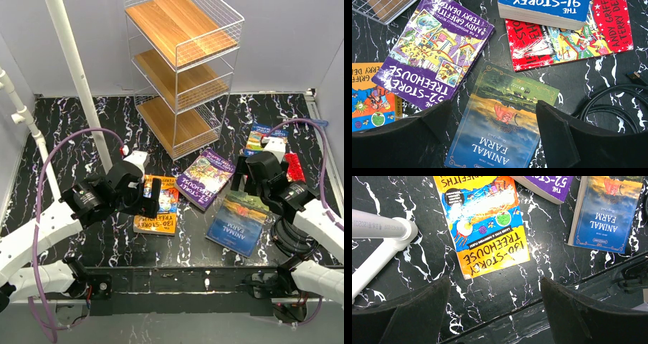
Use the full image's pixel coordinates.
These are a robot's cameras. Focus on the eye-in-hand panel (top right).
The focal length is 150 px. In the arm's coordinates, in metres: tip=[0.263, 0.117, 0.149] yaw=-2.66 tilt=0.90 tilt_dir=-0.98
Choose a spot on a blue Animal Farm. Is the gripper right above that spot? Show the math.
Blue Animal Farm: at (502, 119)
Going straight down, the gripper lands at: (505, 96)
Gap right in the image ≈ -0.005 m
Gap up in the image ≈ -0.042 m
Image right, in the arm's axes = (cos(yaw), sin(yaw)) = (cos(-2.66), sin(-2.66)) = (-0.886, -0.463)
Image up, in the arm's axes = (-sin(yaw), cos(yaw)) = (0.463, -0.886)
Move = gap right * image right + gap up * image up = -0.005 * (-0.886, -0.463) + (-0.042) * (0.463, -0.886) = (-0.015, 0.040) m
Goal = tip + move = (0.263, 0.117) + (-0.015, 0.040) = (0.248, 0.157) m
Length of the move = sqrt((-0.015)^2 + 0.040^2) = 0.043 m
Lined up (within 0.02 m)? 0.043 >= 0.02, so no
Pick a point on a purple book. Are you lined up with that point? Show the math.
Purple book: at (432, 52)
Going straight down, the gripper lands at: (505, 96)
Gap right in the image ≈ -0.126 m
Gap up in the image ≈ 0.080 m
Image right, in the arm's axes = (cos(yaw), sin(yaw)) = (cos(-2.66), sin(-2.66)) = (-0.886, -0.463)
Image up, in the arm's axes = (-sin(yaw), cos(yaw)) = (0.463, -0.886)
Move = gap right * image right + gap up * image up = -0.126 * (-0.886, -0.463) + 0.080 * (0.463, -0.886) = (0.149, -0.013) m
Goal = tip + move = (0.263, 0.117) + (0.149, -0.013) = (0.412, 0.104) m
Length of the move = sqrt(0.149^2 + (-0.013)^2) = 0.150 m
Lined up (within 0.02 m)? 0.150 >= 0.02, so no
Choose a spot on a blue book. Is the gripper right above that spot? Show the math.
Blue book: at (544, 9)
Going straight down, the gripper lands at: (505, 96)
Gap right in the image ≈ 0.065 m
Gap up in the image ≈ 0.130 m
Image right, in the arm's axes = (cos(yaw), sin(yaw)) = (cos(-2.66), sin(-2.66)) = (-0.886, -0.463)
Image up, in the arm's axes = (-sin(yaw), cos(yaw)) = (0.463, -0.886)
Move = gap right * image right + gap up * image up = 0.065 * (-0.886, -0.463) + 0.130 * (0.463, -0.886) = (0.003, -0.145) m
Goal = tip + move = (0.263, 0.117) + (0.003, -0.145) = (0.266, -0.028) m
Length of the move = sqrt(0.003^2 + (-0.145)^2) = 0.145 m
Lined up (within 0.02 m)? 0.145 >= 0.02, so no
